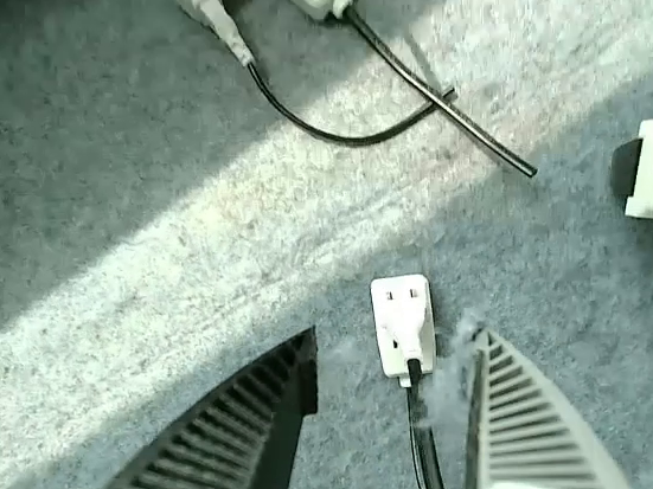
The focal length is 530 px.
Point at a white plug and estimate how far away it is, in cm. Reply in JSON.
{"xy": [401, 298], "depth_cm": 27.9}
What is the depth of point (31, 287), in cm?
29.7
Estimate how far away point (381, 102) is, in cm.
28.1
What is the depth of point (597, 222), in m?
0.28
